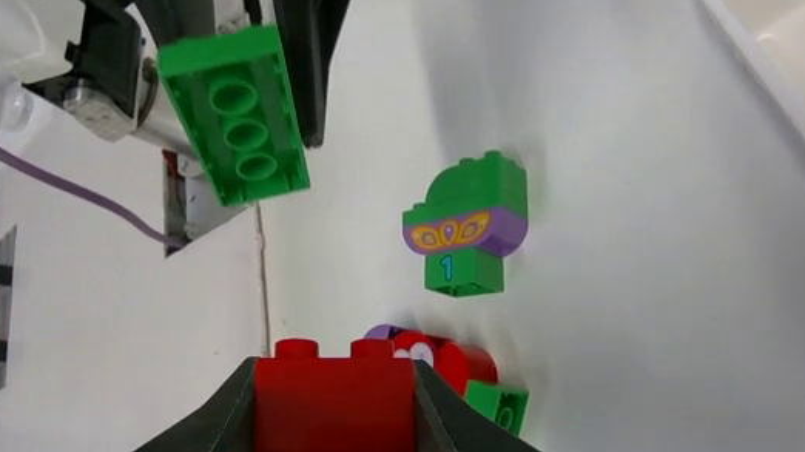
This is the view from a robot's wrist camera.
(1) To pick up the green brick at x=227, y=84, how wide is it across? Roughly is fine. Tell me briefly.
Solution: Roughly 3 centimeters.
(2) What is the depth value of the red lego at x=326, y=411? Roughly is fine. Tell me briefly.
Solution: Maybe 12 centimeters.
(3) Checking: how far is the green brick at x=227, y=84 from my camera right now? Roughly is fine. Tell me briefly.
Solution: I'd estimate 15 centimeters.
